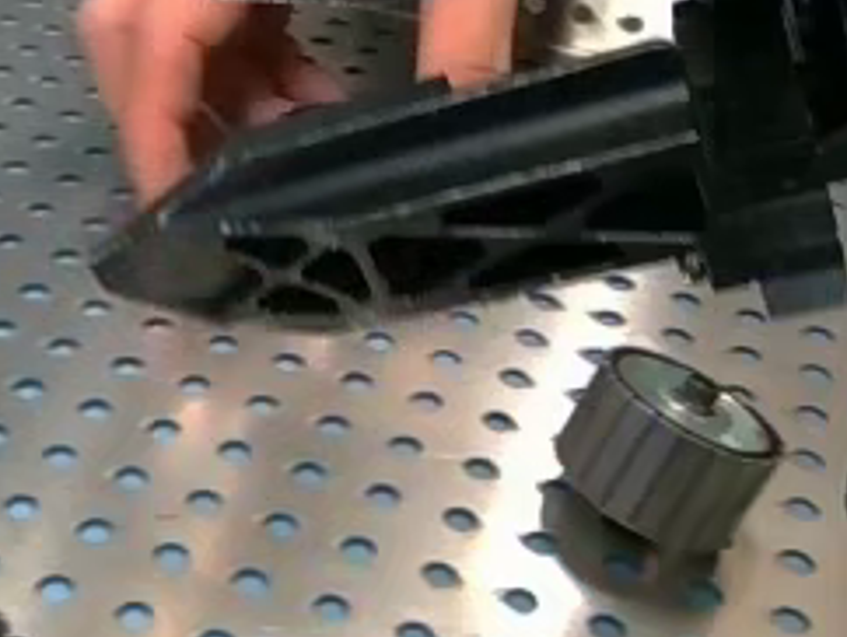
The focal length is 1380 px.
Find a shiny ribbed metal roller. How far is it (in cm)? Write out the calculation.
Pixel: (666, 449)
Endpoints: (578, 400), (749, 503)
Span in pixels = sqrt((749 - 578)^2 + (503 - 400)^2) = 200 px
Actual span ≈ 3.4 cm
Distance from the camera = focal length * actual span / span in pixels = 1380 * 3.4 / 200 = 23.5 cm
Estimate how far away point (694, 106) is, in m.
0.146
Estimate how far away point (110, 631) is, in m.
0.230
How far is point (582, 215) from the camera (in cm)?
15.5
